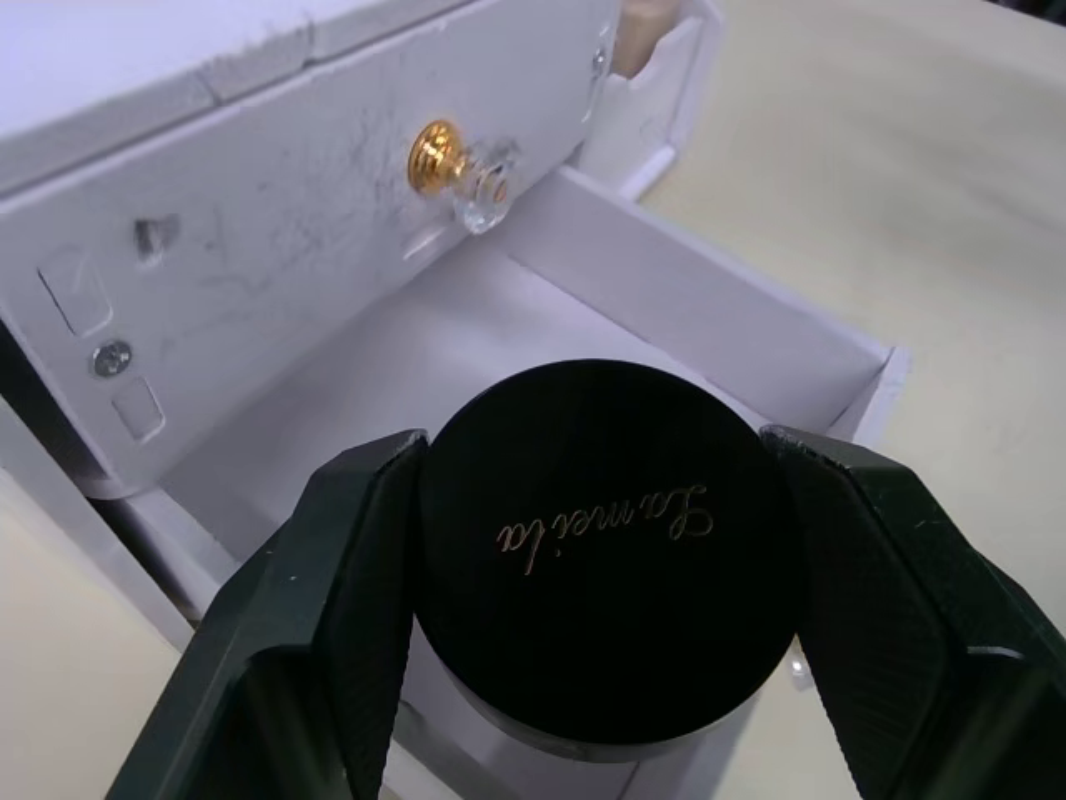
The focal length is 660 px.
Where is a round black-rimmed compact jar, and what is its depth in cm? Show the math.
Location: (612, 584)
Edges: (418, 560), (800, 560)
Size in the image = 800 - 418 = 382 px
True size ≈ 4.7 cm
Depth = focal length · true size / size in the image = 660 · 4.7 / 382 = 8.1 cm
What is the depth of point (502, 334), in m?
0.213
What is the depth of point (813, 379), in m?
0.181
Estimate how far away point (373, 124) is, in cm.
11.7
